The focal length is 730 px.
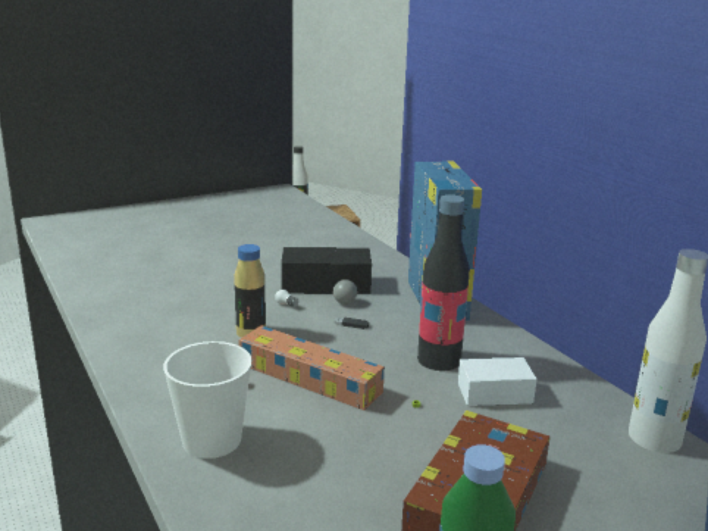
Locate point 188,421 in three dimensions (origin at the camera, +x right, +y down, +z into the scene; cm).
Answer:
(-17.2, 16.2, 77.2)

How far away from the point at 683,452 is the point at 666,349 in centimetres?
13.6

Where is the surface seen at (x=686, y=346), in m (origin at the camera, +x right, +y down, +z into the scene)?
(0.354, 0.086, 0.763)

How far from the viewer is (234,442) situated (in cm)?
80.2

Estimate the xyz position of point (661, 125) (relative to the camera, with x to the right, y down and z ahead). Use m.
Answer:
(0.513, -0.232, 1.186)

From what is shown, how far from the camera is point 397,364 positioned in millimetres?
982

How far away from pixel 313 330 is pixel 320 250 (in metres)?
0.18

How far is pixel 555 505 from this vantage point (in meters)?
0.74

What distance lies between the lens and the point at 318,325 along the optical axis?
107.6cm

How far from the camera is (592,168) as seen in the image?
1.33 meters

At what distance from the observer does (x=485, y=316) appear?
111.5 cm

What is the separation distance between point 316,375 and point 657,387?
1.299ft

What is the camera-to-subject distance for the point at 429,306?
3.083ft

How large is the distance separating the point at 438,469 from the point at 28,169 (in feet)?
3.52

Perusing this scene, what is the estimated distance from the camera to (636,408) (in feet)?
2.71

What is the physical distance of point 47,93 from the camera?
1394 mm

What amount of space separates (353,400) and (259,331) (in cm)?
17.2
